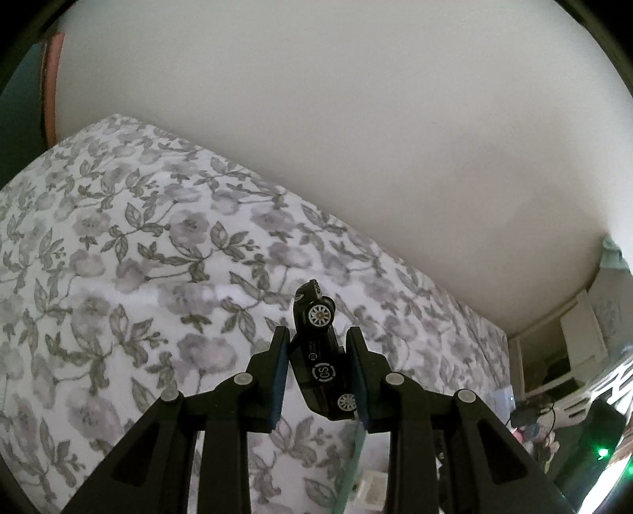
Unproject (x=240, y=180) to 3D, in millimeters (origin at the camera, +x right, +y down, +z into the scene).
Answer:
(-139, -170, 416)

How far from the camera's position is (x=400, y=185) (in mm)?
411

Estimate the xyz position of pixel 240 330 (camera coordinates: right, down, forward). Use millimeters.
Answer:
(-87, 68, 269)

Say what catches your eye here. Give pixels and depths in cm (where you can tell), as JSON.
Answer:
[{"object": "green light", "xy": [601, 452]}, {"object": "black toy car", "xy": [321, 356], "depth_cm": 10.5}]

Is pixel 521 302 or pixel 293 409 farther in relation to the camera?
pixel 521 302

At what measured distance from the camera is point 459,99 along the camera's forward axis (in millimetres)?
272

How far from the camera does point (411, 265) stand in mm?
479

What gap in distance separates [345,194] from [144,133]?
1.591 feet

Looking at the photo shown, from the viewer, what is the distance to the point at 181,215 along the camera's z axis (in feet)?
1.052

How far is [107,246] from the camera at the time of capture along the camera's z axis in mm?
241

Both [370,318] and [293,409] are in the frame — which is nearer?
[293,409]

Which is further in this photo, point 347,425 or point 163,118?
point 163,118

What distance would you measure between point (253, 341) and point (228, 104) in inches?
17.45

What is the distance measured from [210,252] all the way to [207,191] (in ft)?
0.434

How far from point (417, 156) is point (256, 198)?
293 mm

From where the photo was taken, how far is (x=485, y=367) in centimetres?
40.6

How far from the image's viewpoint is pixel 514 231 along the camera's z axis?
1.245 ft

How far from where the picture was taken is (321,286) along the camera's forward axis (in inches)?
13.89
